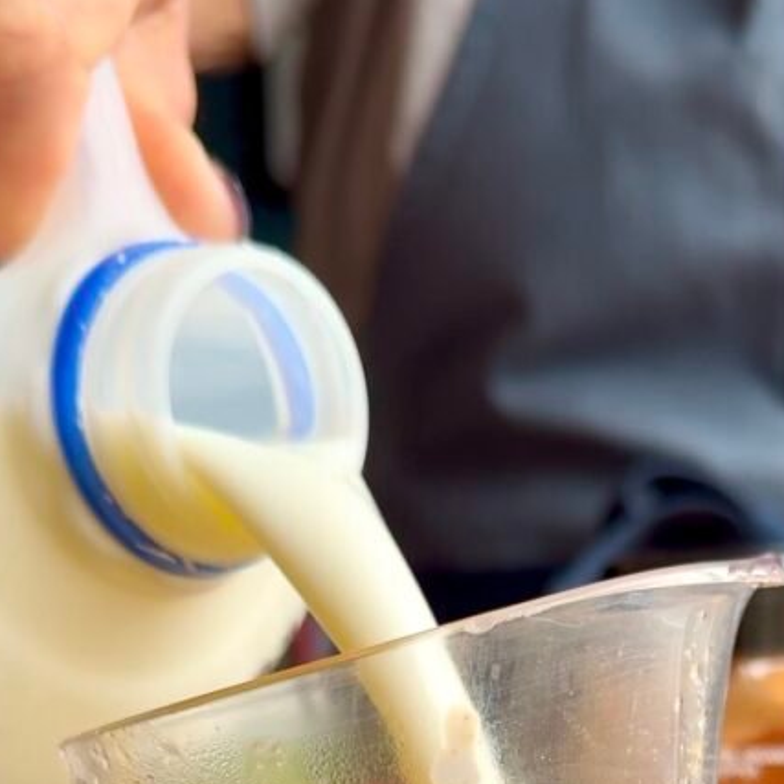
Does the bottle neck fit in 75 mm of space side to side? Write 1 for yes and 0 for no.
1
